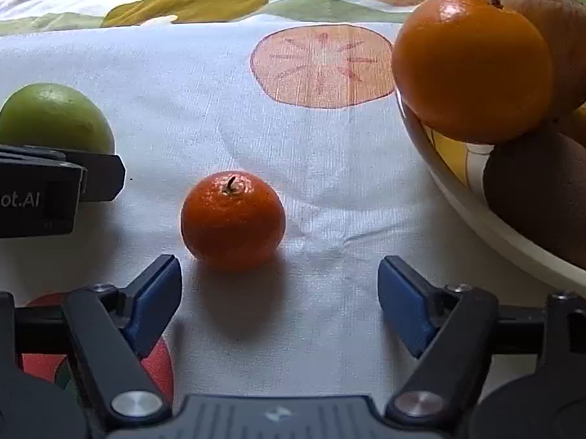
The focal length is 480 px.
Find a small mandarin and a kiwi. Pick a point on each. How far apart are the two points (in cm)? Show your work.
Small mandarin: at (233, 222), depth: about 16.0 cm
Kiwi: at (560, 200), depth: about 14.0 cm
Gap in the image plane: about 11.0 cm
Depth gap = 16.0 - 14.0 = 2.0 cm
Total distance = sqrt(gap in the image plane^2 + depth gap^2) = sqrt(11.0^2 + 2.0^2) = 11.2 cm
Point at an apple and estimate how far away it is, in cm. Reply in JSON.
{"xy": [54, 119], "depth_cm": 17.5}
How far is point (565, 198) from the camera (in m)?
0.139
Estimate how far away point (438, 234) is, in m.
0.178
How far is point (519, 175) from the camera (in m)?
0.151
